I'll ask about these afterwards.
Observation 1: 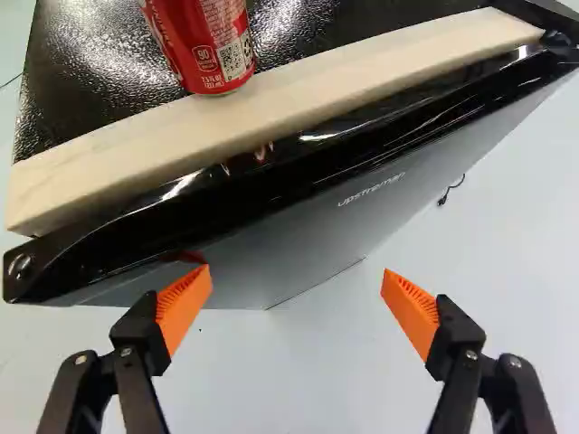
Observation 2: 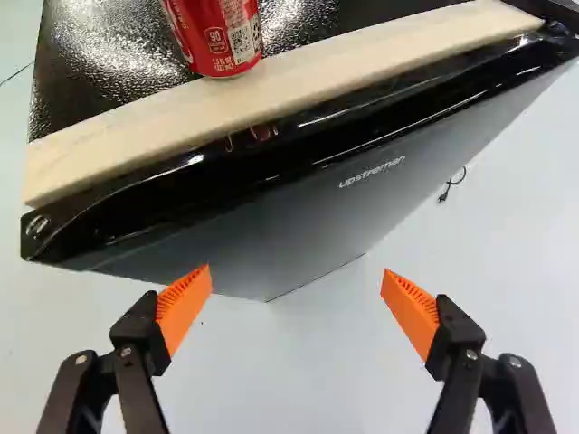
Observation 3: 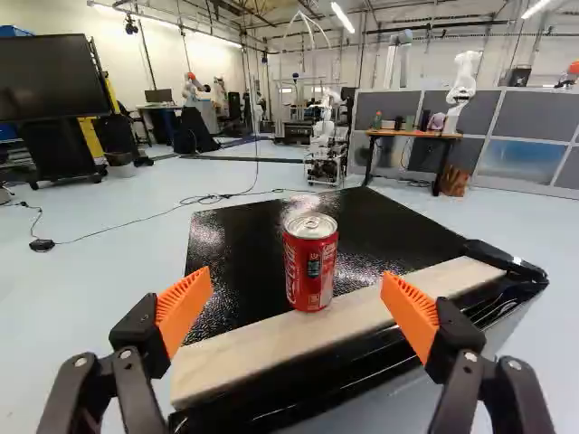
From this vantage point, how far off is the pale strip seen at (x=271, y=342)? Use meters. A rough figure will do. around 0.22 m
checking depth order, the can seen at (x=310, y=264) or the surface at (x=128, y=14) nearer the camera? the can seen at (x=310, y=264)
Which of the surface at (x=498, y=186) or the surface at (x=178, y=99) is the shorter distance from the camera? the surface at (x=498, y=186)
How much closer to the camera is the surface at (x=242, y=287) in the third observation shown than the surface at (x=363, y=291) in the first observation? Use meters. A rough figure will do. 0.56 m
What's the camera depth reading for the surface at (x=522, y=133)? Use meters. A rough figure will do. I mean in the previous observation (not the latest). around 1.16 m
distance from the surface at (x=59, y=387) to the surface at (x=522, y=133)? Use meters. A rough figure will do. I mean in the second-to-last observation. around 1.81 m
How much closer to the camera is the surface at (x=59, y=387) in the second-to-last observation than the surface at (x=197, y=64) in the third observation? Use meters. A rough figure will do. 6.20 m
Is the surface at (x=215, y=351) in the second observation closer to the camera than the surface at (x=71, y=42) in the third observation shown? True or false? true
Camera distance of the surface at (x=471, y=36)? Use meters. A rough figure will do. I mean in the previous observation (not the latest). around 0.17 m
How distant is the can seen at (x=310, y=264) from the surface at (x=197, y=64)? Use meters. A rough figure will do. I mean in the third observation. around 8.30 m
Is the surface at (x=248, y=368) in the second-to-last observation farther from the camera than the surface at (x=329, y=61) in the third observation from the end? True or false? true
